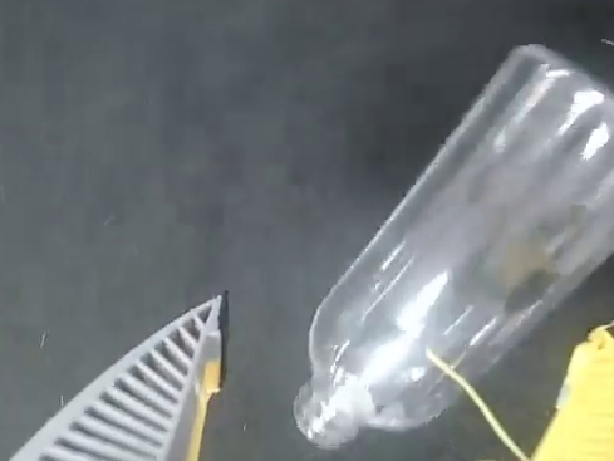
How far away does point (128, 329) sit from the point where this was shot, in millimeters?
202 mm
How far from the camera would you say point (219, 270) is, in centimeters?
18.5 cm
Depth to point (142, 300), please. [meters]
0.196 m
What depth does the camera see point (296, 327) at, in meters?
0.182 m
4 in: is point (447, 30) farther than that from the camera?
yes
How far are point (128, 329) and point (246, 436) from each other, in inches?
2.2 in
